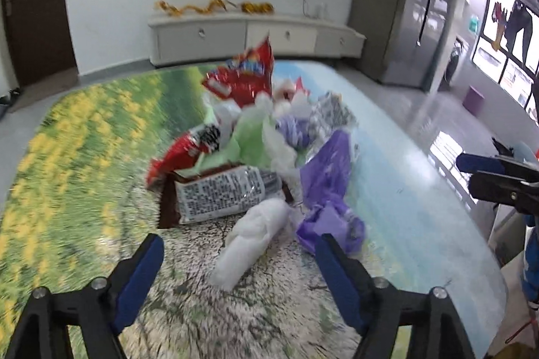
Which way, left or right in the image, would the brown-edged wrapper near (223, 195) be shoved if the purple wrapper near (330, 191) were pushed straight into it? left
If this image were projected onto a thin screen and watched from in front of the screen, would the purple wrapper near (330, 191) appear to the right or left of the brown-edged wrapper near (223, 195)? right
